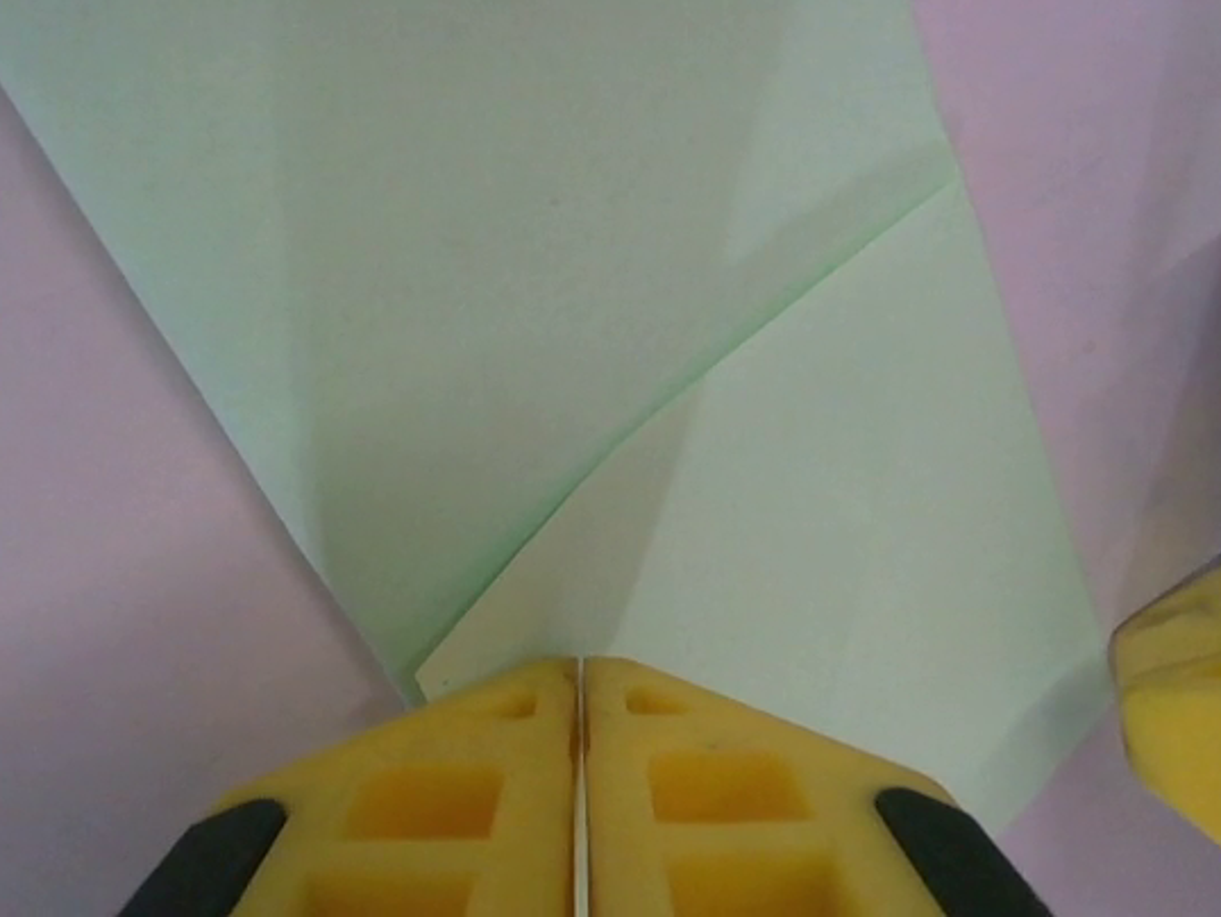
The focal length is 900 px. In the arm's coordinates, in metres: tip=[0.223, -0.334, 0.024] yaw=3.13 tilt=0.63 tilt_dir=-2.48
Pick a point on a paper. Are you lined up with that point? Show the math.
Paper: pixel (452, 132)
Where the gripper would land if lowered straight down: (549, 678)
Error right in the picture: about -0.011 m
Error up in the picture: about 0.058 m
Picture right, in the arm's axes = (cos(yaw), sin(yaw)) = (cos(3.13), sin(3.13)) = (-1.000, 0.012)
Picture up, in the arm's axes = (-sin(yaw), cos(yaw)) = (-0.012, -1.000)
Move = error right * picture right + error up * picture up = -0.011 * (-1.000, 0.012) + 0.058 * (-0.012, -1.000) = (0.010, -0.058) m
Target = tip + move = (0.223, -0.334) + (0.010, -0.058) = (0.233, -0.392) m
Distance to move = sqrt(0.010^2 + (-0.058)^2) = 0.059 m
Lined up (within 0.02 m)? 0.059 >= 0.02, so no
